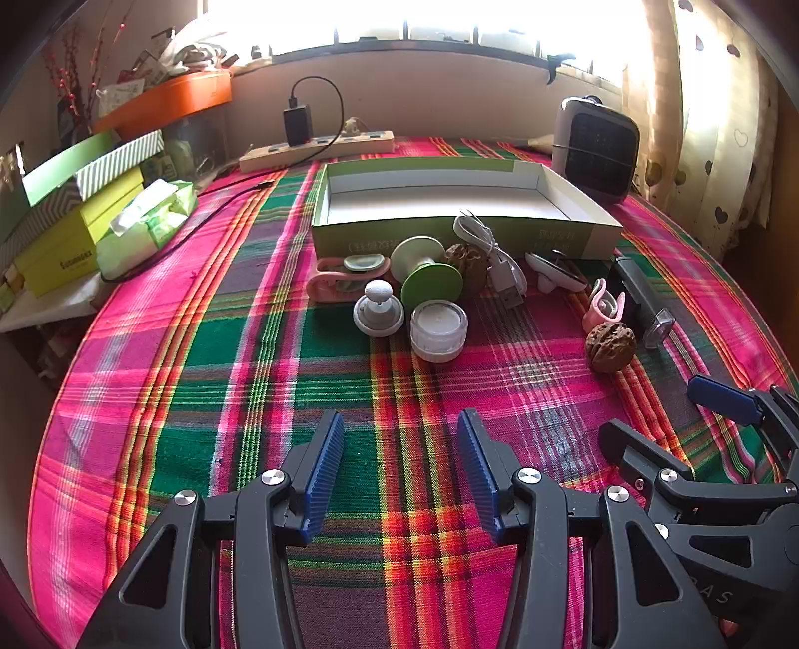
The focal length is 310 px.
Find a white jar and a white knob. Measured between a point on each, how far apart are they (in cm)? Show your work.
White jar: pixel (440, 327), depth ≈ 14.1 cm
White knob: pixel (378, 310), depth ≈ 14.7 cm
Gap across the image ≈ 3.0 cm
Depth gap = 14.7 − 14.1 = 0.6 cm
Distance = √(gap across the image² + depth gap²) = √(3.0² + 0.6²) = 3.1 cm
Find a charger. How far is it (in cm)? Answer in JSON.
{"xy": [297, 125], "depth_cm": 37.6}
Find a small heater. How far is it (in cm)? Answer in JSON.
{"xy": [597, 148], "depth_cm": 26.0}
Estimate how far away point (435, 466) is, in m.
0.114
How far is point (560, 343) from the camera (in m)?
0.155
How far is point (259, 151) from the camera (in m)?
0.406
